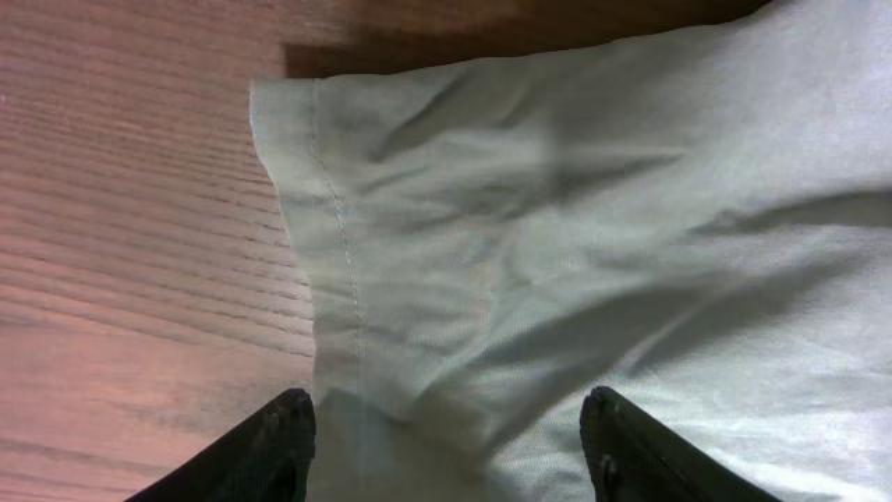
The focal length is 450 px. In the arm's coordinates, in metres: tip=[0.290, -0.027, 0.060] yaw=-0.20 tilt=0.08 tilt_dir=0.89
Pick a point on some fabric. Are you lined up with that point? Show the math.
Fabric: at (587, 218)
Spot straight below the gripper: (440, 272)
Offset right in the picture: about 0.049 m
Offset up in the picture: about 0.021 m
Picture right, in the arm's axes = (cos(yaw), sin(yaw)) = (cos(-0.20), sin(-0.20)) = (0.980, -0.199)
Picture up, in the arm's axes = (-sin(yaw), cos(yaw)) = (0.199, 0.980)
Move = offset right * picture right + offset up * picture up = 0.049 * (0.980, -0.199) + 0.021 * (0.199, 0.980) = (0.052, 0.011) m
Target = tip + move = (0.290, -0.027) + (0.052, 0.011) = (0.342, -0.016) m
Distance to move = sqrt(0.052^2 + 0.011^2) = 0.053 m
Lined up (within 0.02 m)? 0.053 >= 0.02, so no
